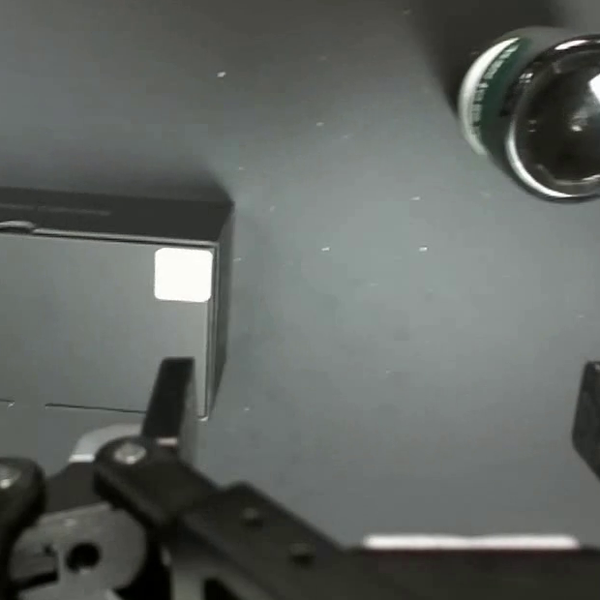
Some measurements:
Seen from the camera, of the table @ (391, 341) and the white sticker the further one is the table.
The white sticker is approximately 3 cm in width.
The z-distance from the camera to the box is 37 cm.
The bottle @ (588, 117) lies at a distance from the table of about 21 cm.
